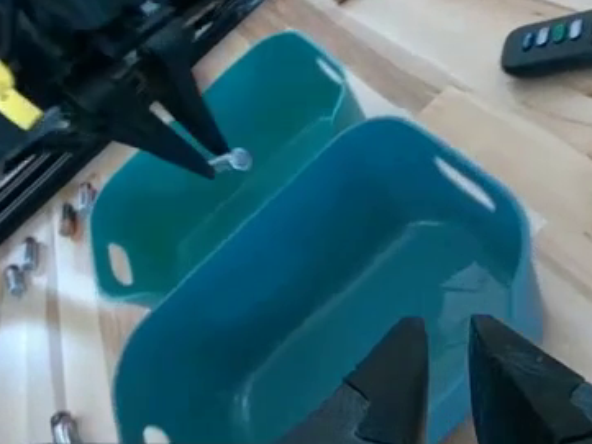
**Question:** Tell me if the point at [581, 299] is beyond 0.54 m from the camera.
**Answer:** nope

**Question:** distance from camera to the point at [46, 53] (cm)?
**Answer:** ~32.1 cm

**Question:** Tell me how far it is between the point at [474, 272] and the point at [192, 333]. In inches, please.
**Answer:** ~6.4 in

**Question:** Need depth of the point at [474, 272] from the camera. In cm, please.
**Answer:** ~27.9 cm

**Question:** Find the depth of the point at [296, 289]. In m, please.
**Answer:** ~0.323 m

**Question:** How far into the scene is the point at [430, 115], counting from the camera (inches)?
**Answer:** ~15.0 in

